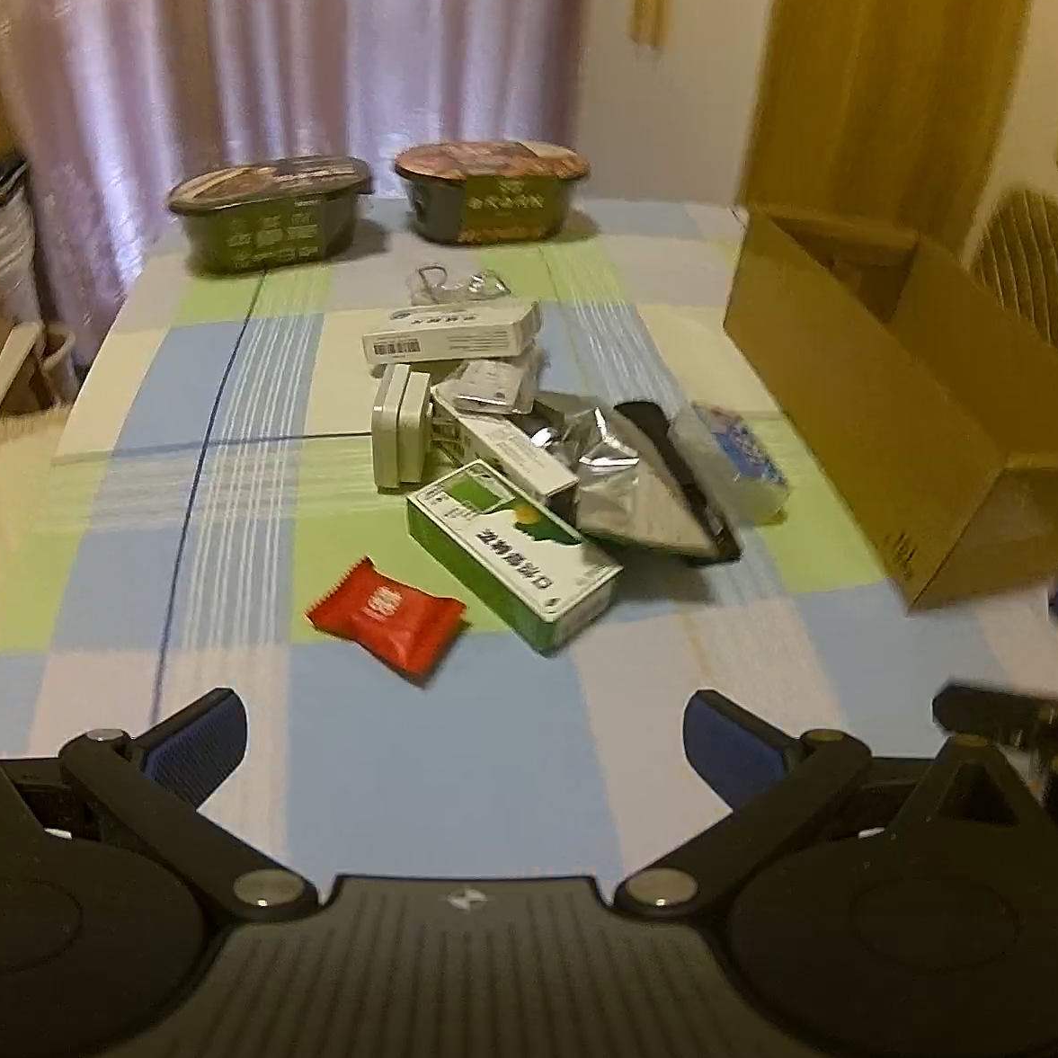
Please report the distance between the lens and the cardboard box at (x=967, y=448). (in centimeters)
Around 29.6 centimeters.

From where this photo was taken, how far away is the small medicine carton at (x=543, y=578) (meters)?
Around 0.342 meters.

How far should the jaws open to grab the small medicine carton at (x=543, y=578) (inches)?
2.4 inches

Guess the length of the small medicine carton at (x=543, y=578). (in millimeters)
118 millimeters.

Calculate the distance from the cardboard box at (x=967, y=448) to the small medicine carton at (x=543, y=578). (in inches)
Straight line: 10.0 inches.

